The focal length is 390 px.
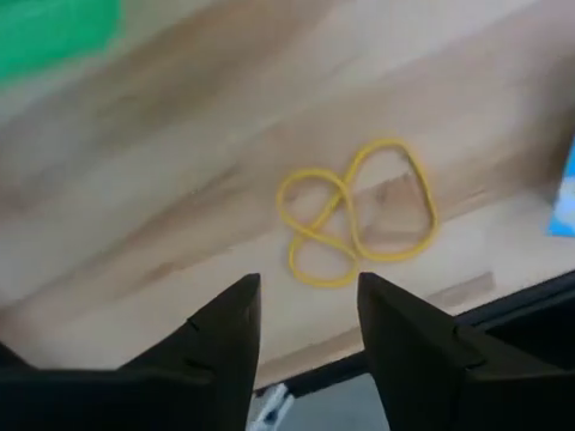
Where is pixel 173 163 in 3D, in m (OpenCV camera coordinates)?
(-0.045, -0.020, 0.151)

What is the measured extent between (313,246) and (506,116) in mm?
96

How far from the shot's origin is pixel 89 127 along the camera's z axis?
0.462 feet

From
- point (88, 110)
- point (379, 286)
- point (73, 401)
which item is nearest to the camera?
point (73, 401)

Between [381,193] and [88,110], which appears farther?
[381,193]

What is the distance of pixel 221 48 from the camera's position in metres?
0.132

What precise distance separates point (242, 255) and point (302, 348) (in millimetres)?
73

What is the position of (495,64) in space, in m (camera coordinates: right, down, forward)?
(0.077, -0.056, 0.145)

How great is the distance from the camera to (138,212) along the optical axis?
0.529ft

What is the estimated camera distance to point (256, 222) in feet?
0.558

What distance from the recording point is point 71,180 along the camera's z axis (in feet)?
0.493

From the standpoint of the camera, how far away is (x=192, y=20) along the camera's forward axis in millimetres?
127

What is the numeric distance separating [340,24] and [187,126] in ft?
0.214

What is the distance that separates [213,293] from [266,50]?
0.113m

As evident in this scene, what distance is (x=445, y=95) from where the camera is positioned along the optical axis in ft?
0.490

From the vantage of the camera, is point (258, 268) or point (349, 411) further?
point (349, 411)

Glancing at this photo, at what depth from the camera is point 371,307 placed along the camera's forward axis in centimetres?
9.6

